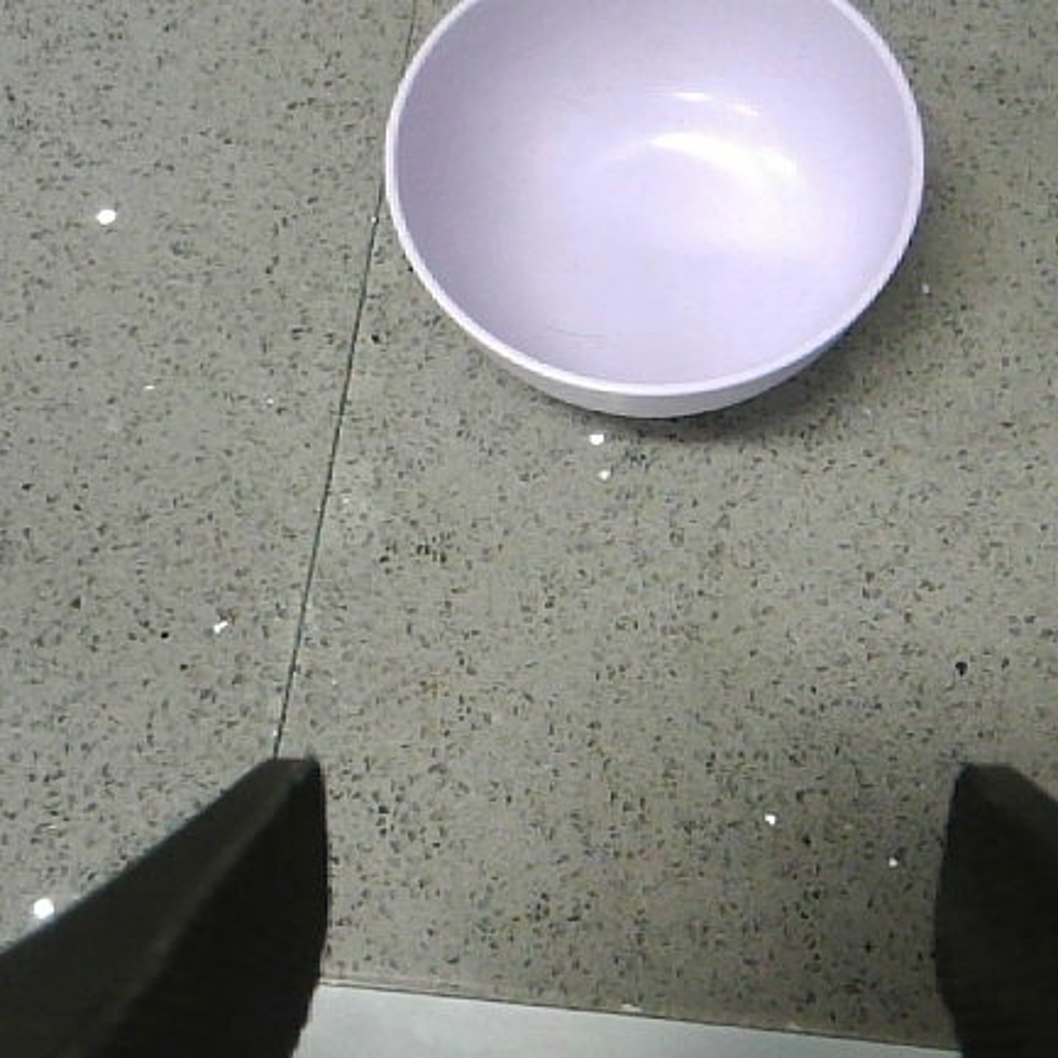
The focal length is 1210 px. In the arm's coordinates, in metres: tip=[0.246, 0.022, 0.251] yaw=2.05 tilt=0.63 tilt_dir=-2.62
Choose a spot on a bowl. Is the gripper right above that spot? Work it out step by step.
Bowl: at (653, 196)
Going straight down, the gripper lands at: (649, 866)
Offset right in the picture ≈ -0.002 m
Offset up in the picture ≈ 0.188 m
Picture right, in the arm's axes = (cos(yaw), sin(yaw)) = (cos(2.05), sin(2.05)) = (-0.461, 0.887)
Picture up, in the arm's axes = (-sin(yaw), cos(yaw)) = (-0.887, -0.461)
Move = offset right × picture right + offset up × picture up = -0.002 × (-0.461, 0.887) + 0.188 × (-0.887, -0.461) = (-0.166, -0.088) m
New position = tip + move = (0.246, 0.022) + (-0.166, -0.088) = (0.080, -0.066) m
Distance to move = √((-0.166)² + (-0.088)²) = 0.188 m
Lined up (within 0.02 m)? 0.188 ≥ 0.02, so no
